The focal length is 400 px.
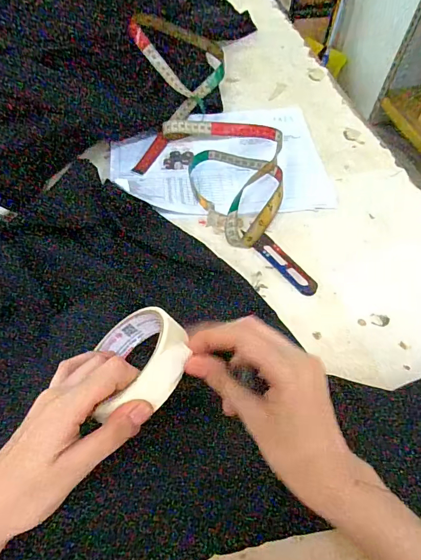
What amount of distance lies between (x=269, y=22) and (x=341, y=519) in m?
0.825

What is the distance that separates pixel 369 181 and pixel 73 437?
0.480 meters

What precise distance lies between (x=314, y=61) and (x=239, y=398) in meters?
0.676

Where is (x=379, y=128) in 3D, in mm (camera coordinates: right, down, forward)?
(700, -628, 1659)

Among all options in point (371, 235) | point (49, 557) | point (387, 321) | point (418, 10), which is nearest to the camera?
point (49, 557)

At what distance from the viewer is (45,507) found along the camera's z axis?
0.780 feet

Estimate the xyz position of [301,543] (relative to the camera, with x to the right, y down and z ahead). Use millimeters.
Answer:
(72, 209, 317)

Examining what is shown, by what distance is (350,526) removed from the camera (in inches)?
9.67

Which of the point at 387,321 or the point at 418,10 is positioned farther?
the point at 418,10

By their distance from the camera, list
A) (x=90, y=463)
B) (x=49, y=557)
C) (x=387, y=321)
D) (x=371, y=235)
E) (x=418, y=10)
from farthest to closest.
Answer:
(x=418, y=10) > (x=371, y=235) > (x=387, y=321) > (x=49, y=557) > (x=90, y=463)

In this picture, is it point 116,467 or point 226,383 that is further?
point 116,467

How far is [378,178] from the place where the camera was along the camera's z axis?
0.546 meters

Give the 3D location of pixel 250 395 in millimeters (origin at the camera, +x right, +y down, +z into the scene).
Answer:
(25, 71, 246)

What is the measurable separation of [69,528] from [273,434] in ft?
0.575

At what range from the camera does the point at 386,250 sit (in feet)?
1.588

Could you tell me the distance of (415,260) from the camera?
1.563 feet

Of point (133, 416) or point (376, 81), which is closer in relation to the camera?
point (133, 416)

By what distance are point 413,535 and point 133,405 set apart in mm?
192

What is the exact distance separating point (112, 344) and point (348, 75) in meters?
1.953

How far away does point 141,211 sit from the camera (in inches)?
19.15

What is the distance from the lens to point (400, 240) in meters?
0.492

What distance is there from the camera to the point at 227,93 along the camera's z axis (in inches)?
25.30

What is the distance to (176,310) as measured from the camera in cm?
43.9
